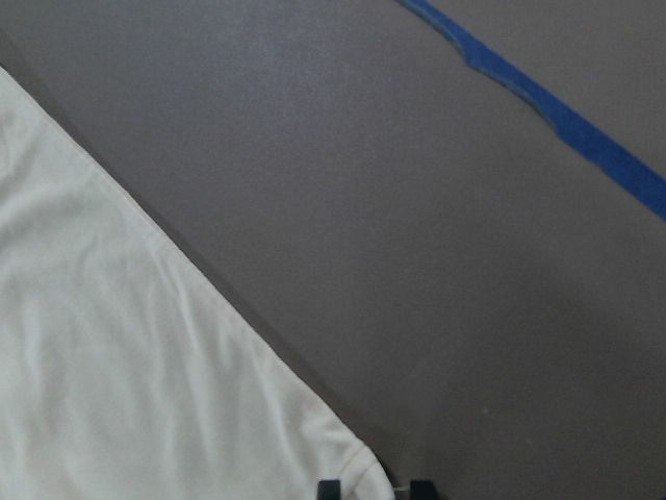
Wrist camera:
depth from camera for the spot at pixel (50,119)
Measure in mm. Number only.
220
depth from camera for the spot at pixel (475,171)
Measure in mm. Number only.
169
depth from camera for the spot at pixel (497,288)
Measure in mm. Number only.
161
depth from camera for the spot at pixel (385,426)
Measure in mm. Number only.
164
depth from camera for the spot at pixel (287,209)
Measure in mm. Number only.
185
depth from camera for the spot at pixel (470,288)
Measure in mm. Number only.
164
